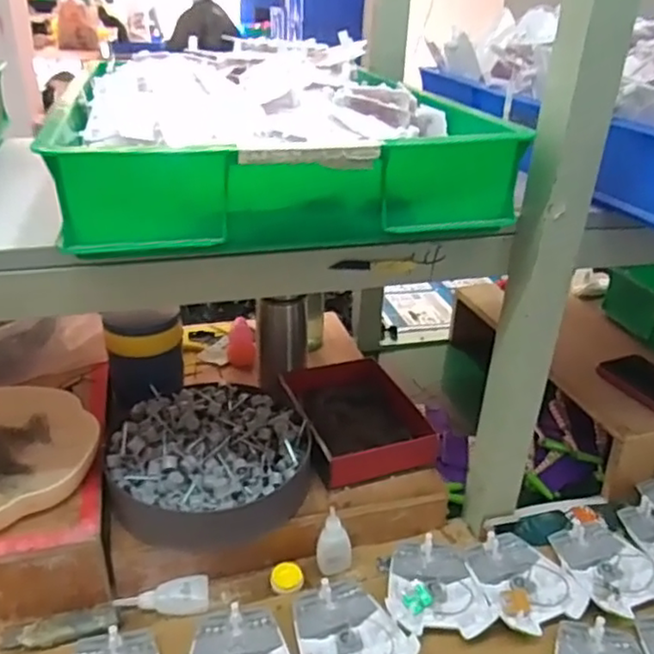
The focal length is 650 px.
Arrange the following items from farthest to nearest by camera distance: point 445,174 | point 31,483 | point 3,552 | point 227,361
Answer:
1. point 227,361
2. point 31,483
3. point 3,552
4. point 445,174

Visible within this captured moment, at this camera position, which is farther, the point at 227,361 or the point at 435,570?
the point at 227,361

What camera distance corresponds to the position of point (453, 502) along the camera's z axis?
0.74 m

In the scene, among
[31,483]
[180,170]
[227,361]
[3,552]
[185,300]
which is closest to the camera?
[180,170]

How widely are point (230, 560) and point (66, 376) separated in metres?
0.33

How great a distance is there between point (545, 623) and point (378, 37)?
728mm

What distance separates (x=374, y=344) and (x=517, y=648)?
558mm

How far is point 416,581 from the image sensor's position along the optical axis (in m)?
0.63

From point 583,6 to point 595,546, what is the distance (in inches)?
20.38

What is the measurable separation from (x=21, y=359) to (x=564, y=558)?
0.69 m

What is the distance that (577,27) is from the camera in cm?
47.7

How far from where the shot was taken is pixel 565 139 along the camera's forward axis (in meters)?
0.50

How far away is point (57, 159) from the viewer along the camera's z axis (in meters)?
0.42

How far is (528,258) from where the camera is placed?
56.6cm

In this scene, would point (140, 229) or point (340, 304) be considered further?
point (340, 304)

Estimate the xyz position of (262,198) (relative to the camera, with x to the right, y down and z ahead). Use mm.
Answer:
(-46, -93, 465)

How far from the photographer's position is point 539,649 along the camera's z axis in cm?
58.5

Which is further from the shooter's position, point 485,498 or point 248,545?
point 485,498

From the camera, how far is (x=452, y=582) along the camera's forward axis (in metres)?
0.64

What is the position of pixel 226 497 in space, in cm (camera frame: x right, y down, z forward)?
(-9.6, 16.3, 61.9)

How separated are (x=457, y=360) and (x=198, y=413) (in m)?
0.54

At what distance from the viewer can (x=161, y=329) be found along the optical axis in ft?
2.56

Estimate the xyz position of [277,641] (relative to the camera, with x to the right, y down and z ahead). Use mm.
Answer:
(-44, 279, 575)
